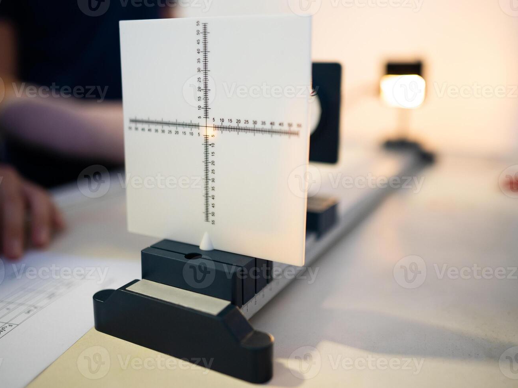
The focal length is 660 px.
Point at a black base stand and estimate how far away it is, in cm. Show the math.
Location: (191, 312)
Edges: (100, 291), (271, 341)
Apparent span = √((271 − 100)² + (341 − 291)²) = 178 px
Real span ≈ 9.2 cm
Depth = focal length × real span ÷ apparent span = 660 × 9.2 ÷ 178 = 34.1 cm
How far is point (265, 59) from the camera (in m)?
0.336
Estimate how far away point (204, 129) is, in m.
0.359
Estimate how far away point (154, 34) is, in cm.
36.3
